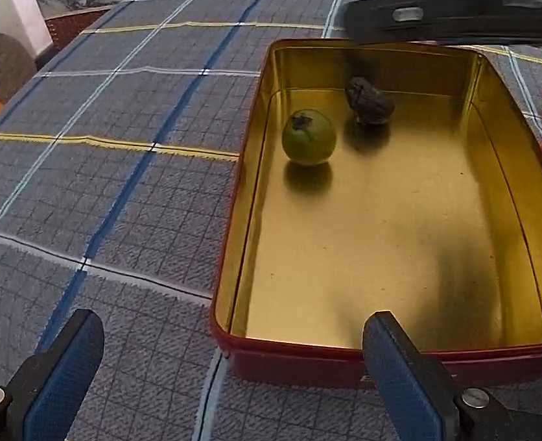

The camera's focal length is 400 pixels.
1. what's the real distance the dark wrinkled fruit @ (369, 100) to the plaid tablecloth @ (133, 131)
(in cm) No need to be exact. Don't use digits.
Nineteen centimetres.
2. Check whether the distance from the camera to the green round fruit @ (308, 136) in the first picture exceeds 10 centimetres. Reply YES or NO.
YES.
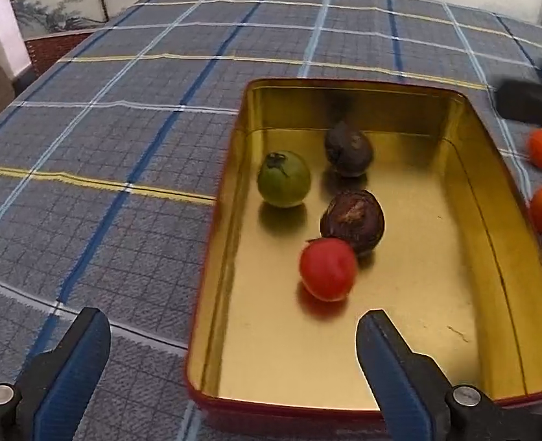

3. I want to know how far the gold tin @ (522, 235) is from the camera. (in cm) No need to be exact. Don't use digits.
Twenty centimetres.
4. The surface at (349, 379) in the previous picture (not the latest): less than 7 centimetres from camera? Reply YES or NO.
NO.
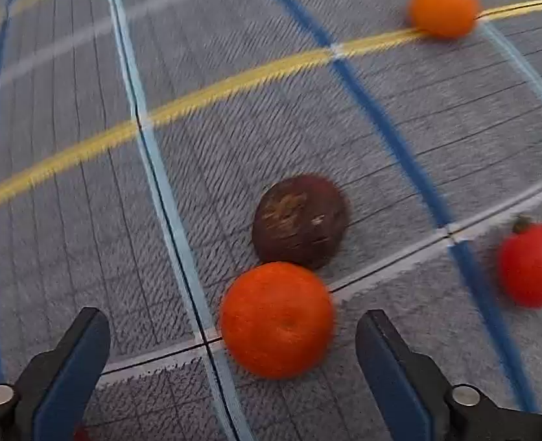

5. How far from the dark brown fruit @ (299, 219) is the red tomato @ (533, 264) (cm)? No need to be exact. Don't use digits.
Eight centimetres.
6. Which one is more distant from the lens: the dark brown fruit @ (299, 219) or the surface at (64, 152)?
The surface at (64, 152).
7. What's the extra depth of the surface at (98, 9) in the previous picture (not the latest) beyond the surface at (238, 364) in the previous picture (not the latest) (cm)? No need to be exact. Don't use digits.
One hundred five centimetres.
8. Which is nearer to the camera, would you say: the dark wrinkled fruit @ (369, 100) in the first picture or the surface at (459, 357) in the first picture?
The surface at (459, 357) in the first picture.
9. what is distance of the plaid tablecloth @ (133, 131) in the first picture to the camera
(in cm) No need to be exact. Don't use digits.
Thirty-one centimetres.
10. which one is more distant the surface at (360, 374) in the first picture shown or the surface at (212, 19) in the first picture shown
The surface at (212, 19) in the first picture shown.
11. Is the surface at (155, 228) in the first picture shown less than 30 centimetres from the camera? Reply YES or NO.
YES.
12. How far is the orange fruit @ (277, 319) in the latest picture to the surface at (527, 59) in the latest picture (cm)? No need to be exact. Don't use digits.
Twenty centimetres.
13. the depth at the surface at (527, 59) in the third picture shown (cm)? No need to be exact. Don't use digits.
Eighteen centimetres.
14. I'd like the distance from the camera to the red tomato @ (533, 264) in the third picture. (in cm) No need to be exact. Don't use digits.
Eleven centimetres.
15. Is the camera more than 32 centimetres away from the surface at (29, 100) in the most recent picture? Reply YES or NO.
NO.
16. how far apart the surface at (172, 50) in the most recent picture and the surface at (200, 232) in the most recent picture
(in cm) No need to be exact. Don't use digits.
Eleven centimetres.
